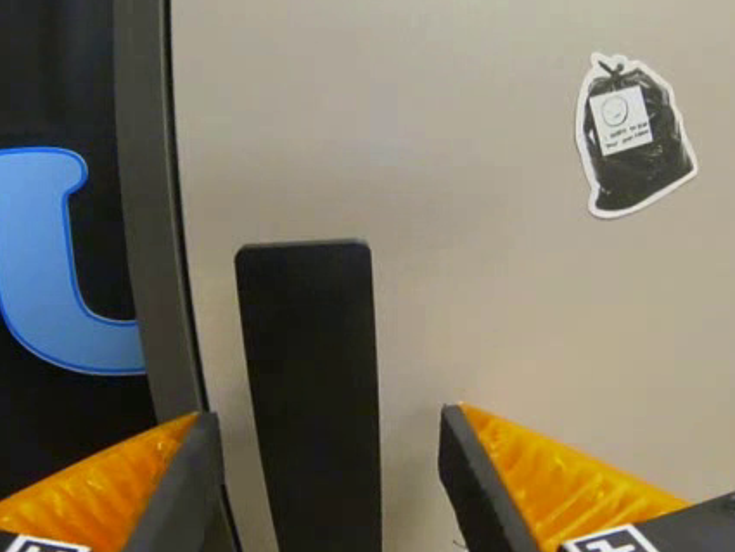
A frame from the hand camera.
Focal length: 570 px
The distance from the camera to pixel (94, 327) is 49.7 centimetres.
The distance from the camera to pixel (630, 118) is 14.9 centimetres.
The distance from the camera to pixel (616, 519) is 9.5 centimetres.
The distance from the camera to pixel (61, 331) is 49.1 centimetres.
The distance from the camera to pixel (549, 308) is 16.1 centimetres.
